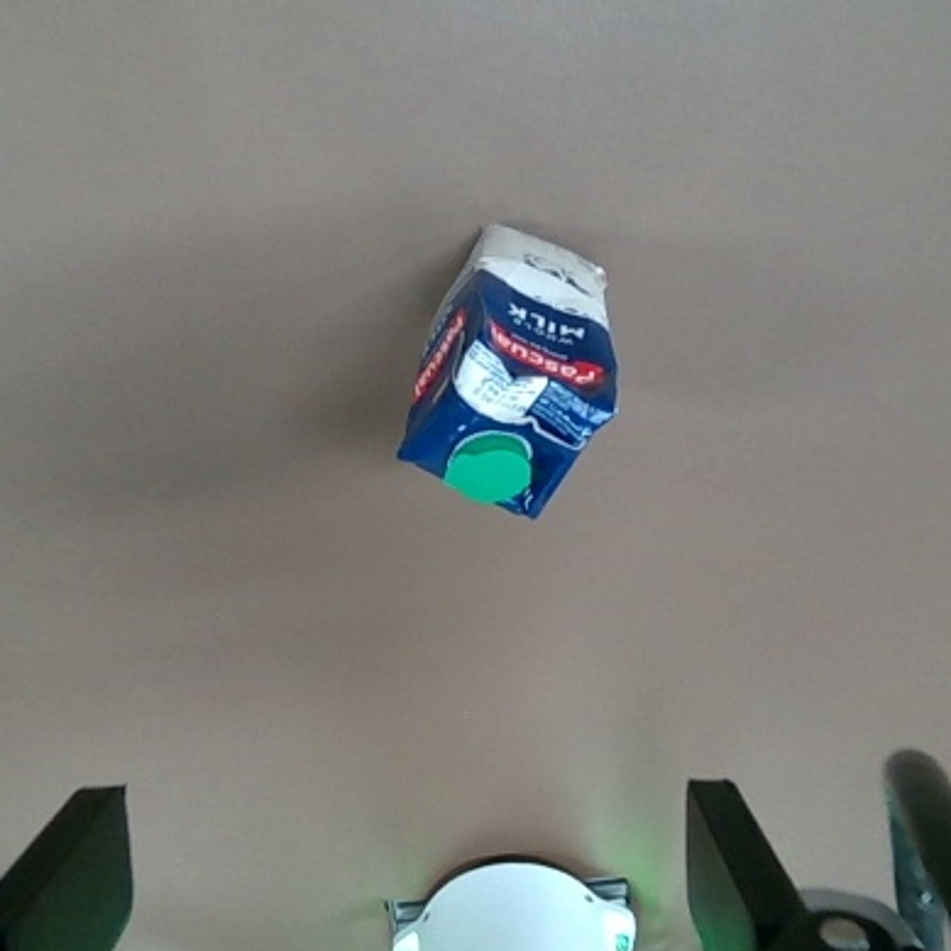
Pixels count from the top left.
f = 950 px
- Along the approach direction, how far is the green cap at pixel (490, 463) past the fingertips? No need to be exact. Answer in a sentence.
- Measured along the approach axis, the fingertips are short of the green cap at pixel (490, 463) by 21 cm.
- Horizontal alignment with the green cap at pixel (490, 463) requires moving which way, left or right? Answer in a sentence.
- To line up with the green cap at pixel (490, 463), the gripper must shift right.
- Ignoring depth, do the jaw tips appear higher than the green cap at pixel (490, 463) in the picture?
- No.
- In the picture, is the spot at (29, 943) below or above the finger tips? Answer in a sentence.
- In the picture, the spot at (29, 943) is below the finger tips.
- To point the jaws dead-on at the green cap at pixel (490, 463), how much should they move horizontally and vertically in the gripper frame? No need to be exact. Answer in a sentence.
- The sideways and vertical offset from the gripper's axis to the green cap at pixel (490, 463) is 2 cm right and 3 cm up.
